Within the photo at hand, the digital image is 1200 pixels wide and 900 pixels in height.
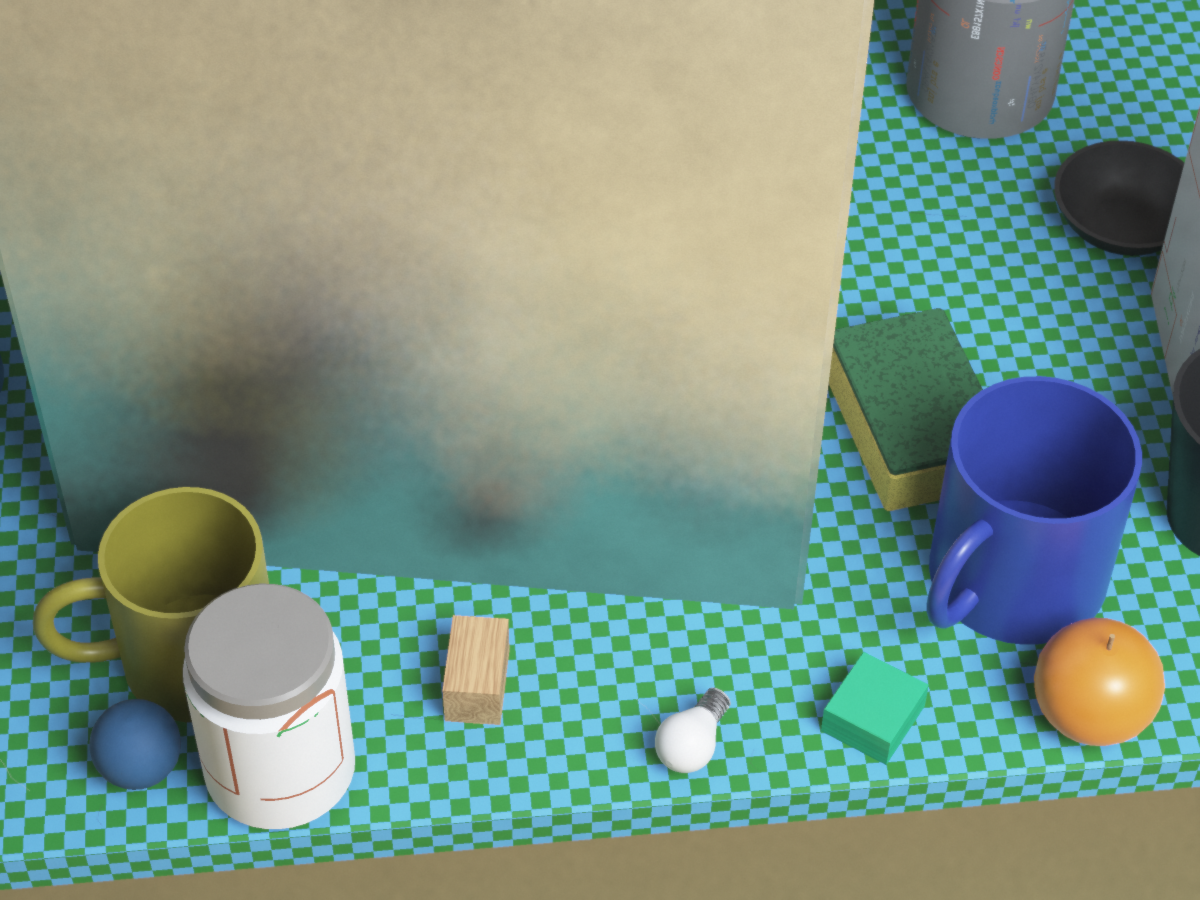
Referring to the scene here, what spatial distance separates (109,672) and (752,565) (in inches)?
12.71

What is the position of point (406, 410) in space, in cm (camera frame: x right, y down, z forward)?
(-9.1, -1.9, 119.4)

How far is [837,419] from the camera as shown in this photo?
136.7 centimetres

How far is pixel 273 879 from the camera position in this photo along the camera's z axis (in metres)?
1.898

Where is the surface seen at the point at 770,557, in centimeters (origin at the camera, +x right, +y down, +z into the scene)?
(8.4, 5.3, 125.6)

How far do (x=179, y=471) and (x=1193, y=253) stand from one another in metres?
0.534

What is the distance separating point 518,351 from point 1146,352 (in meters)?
0.416

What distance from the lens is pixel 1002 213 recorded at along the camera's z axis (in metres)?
1.464

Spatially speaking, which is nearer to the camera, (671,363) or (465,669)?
(671,363)

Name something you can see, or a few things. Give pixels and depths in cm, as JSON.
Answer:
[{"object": "ball", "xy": [135, 744], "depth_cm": 118.9}, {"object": "block", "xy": [874, 708], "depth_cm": 122.7}]

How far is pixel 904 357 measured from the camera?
52.98 inches

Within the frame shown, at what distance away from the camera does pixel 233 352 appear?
117.4 centimetres

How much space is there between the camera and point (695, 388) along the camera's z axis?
116.2 centimetres

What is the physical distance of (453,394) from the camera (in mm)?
1182

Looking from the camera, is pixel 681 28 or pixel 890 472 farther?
pixel 890 472

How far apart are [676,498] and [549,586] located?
10.2cm

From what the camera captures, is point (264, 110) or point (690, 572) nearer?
point (264, 110)

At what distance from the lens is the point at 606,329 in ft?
3.728
